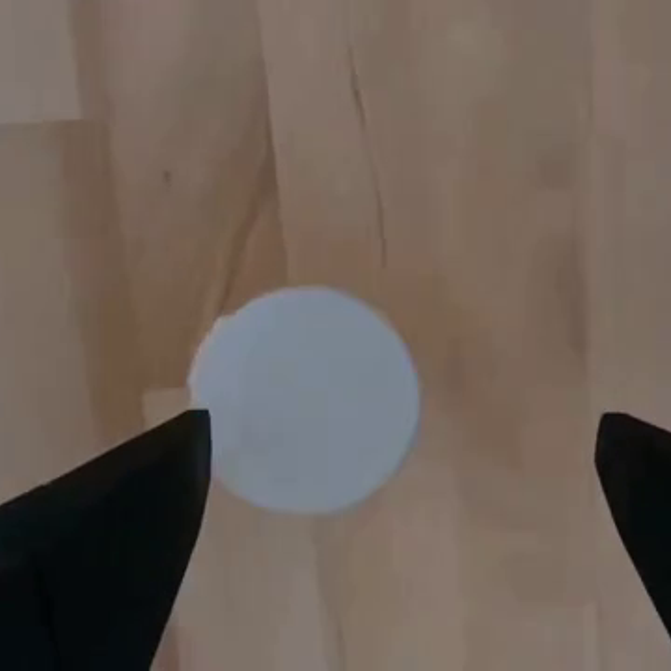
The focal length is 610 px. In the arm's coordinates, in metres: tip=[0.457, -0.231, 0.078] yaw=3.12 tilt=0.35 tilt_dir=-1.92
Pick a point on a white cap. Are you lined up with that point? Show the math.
White cap: at (306, 396)
Going straight down, the gripper lands at: (405, 434)
Error right in the image ≈ -0.020 m
Error up in the image ≈ 0.008 m
Image right, in the arm's axes = (cos(yaw), sin(yaw)) = (cos(3.12), sin(3.12)) = (-1.000, 0.022)
Image up, in the arm's axes = (-sin(yaw), cos(yaw)) = (-0.022, -1.000)
Move = error right × image right + error up × image up = -0.020 × (-1.000, 0.022) + 0.008 × (-0.022, -1.000) = (0.020, -0.008) m
Goal = tip + move = (0.457, -0.231) + (0.020, -0.008) = (0.477, -0.239) m
Distance to move = √(0.020² + (-0.008)²) = 0.022 m
Lined up (within 0.02 m)? 0.022 ≥ 0.02, so no
